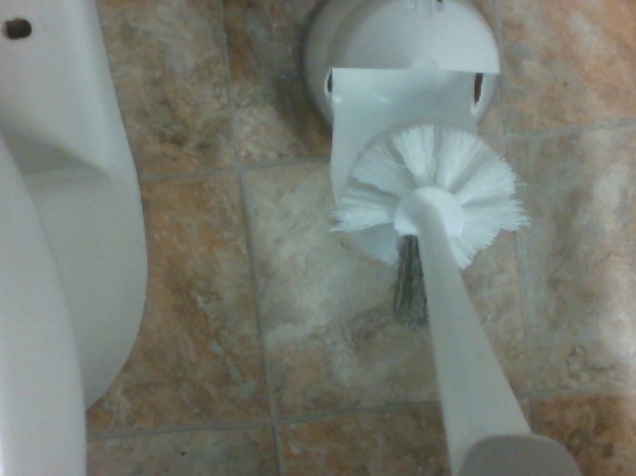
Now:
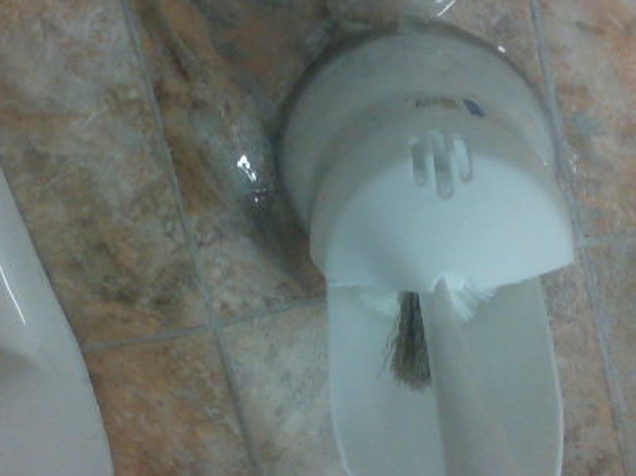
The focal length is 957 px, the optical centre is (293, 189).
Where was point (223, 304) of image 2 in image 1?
[248, 153]
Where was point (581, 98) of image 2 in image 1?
[518, 32]
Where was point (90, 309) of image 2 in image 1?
[150, 147]
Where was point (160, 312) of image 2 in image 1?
[201, 154]
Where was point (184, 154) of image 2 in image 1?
[236, 40]
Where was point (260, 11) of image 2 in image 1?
out of view
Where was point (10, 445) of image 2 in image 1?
[96, 211]
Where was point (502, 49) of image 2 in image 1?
out of view
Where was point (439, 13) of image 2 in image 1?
out of view
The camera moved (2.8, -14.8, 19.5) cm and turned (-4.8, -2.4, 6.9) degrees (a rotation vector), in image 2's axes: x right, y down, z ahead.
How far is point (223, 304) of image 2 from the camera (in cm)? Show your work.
Same point in image 1: (248, 153)
Lens distortion: small
Without the rotation = (248, 153) rotated by (4.8, 2.4, -6.9) degrees = (279, 76)
Parallax in y = 76 - 304 = -228 px
Pixels from centre = 76 - 189 = -113 px
Depth = (focal length * move down - pixels from centre * move ahead) / parallax = (957 * (-14.8) - (-113) * 19.5) / (-228) = (-14163.6 - (-2203.5)) / (-228) = -11960.1 / (-228) = 52.5 cm
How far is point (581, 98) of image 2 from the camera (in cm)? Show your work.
Same point in image 1: (518, 32)
Lens distortion: small
Without the rotation = (518, 32) rotated by (4.8, 2.4, -6.9) degrees = (539, -83)
Parallax in y = -83 - 98 = -181 px
Pixels from centre = -83 - 189 = -272 px
Depth = (focal length * move down - pixels from centre * move ahead) / parallax = (957 * (-14.8) - (-272) * 19.5) / (-181) = (-14163.6 - (-5304)) / (-181) = -8859.6 / (-181) = 48.9 cm
